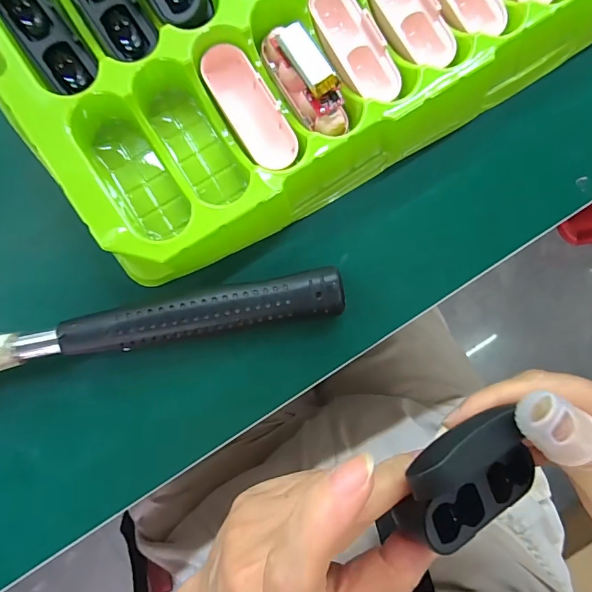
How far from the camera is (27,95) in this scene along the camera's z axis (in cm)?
17.7

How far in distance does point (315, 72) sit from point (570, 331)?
1119 mm

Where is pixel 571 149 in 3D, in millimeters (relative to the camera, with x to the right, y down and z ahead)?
(154, -82, 231)

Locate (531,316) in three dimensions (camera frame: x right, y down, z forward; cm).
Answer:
(59.1, 5.2, 104.1)

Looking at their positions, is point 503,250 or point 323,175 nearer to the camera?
point 323,175

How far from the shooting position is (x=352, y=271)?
0.22 meters

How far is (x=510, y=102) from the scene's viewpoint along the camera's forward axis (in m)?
0.23

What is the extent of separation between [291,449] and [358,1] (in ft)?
1.07

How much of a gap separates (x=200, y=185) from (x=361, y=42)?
107 millimetres

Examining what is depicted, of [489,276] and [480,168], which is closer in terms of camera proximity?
[480,168]

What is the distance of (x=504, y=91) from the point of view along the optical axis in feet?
0.72

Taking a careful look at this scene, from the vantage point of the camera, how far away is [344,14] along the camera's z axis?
0.21 metres

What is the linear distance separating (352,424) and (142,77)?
29.5cm

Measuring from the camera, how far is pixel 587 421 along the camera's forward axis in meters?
0.15

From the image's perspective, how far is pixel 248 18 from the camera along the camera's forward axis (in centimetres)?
18.9

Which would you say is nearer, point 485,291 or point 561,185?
point 561,185

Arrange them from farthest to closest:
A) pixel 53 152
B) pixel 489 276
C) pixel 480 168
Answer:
pixel 489 276
pixel 480 168
pixel 53 152

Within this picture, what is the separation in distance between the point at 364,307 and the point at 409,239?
0.04 m

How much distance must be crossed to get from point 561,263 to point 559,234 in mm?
73

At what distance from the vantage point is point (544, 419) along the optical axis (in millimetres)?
146

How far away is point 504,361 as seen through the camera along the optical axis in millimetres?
1030

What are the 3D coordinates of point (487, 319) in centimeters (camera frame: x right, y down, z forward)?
(47.3, 5.9, 102.0)

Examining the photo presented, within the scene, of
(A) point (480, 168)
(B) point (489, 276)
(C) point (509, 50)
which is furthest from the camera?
(B) point (489, 276)
